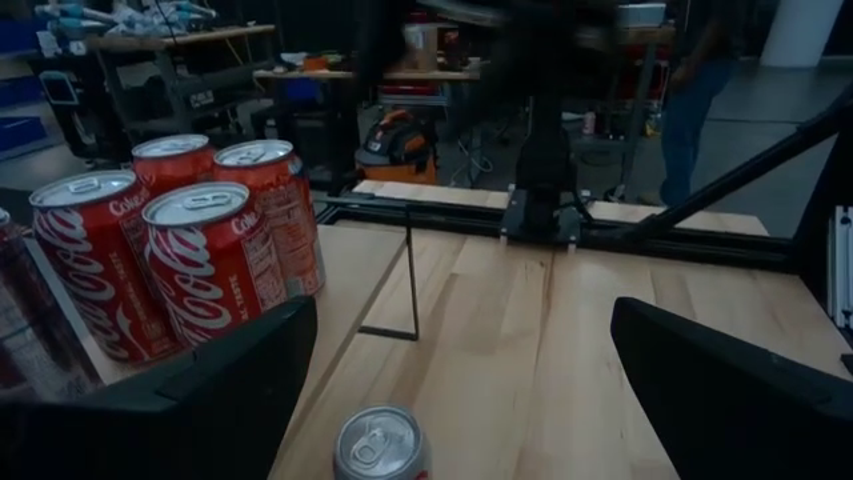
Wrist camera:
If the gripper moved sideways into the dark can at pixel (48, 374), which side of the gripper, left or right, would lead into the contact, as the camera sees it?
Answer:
left
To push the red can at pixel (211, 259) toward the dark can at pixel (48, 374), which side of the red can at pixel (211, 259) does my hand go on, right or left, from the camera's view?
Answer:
right
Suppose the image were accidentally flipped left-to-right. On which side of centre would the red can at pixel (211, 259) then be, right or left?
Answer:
right
